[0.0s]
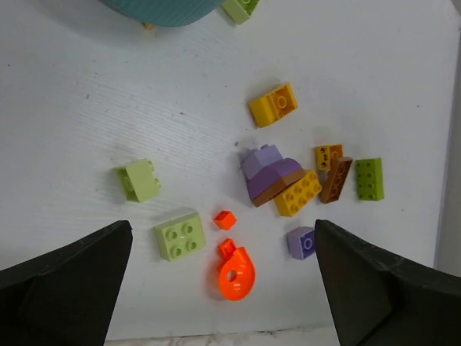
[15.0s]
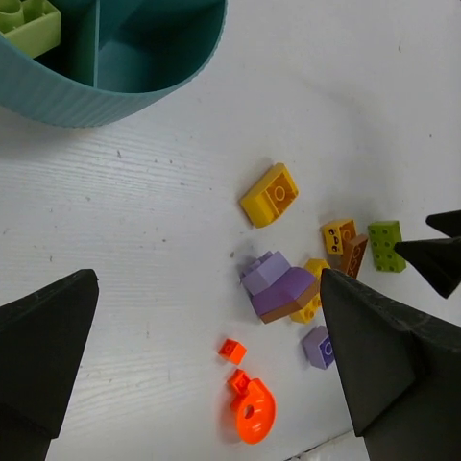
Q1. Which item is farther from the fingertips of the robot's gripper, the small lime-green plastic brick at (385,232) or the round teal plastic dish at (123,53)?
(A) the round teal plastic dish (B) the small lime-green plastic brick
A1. (B)

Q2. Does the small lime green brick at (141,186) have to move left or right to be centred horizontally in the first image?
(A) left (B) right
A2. (B)

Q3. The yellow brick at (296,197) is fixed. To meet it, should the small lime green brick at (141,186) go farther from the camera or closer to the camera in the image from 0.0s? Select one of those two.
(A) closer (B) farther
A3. (B)

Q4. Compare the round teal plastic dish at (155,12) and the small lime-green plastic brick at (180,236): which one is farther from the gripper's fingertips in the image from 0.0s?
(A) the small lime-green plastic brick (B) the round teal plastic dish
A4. (B)

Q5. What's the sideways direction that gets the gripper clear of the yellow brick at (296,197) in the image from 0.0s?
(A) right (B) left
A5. (B)

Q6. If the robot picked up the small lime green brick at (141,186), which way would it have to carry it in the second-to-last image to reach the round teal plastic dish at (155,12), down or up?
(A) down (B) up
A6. (B)

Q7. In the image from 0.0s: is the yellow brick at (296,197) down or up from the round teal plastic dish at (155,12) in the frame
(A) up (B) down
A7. (B)

